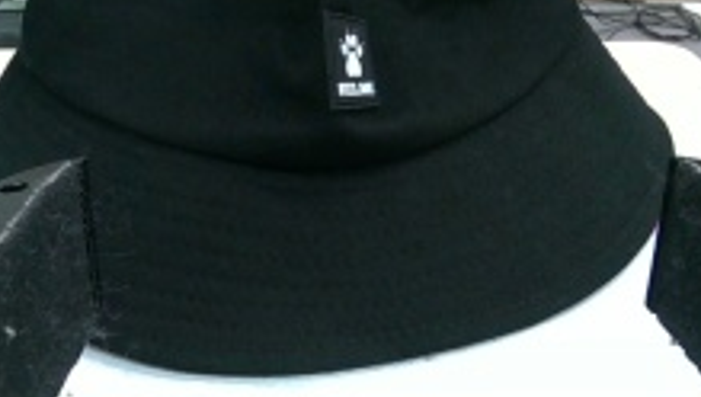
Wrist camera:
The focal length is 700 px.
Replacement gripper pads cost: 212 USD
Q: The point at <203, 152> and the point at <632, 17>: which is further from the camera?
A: point at <632, 17>
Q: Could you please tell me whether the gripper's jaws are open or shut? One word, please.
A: Open
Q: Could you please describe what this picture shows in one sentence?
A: A black bucket hat with a small black-and-white label rests on a white surface, with the dark jaws of a gripper visible at either side.
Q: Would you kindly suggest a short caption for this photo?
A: Black bucket hat between gripper jaws
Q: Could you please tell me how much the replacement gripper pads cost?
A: 212 USD
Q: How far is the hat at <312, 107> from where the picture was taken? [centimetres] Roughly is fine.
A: 22
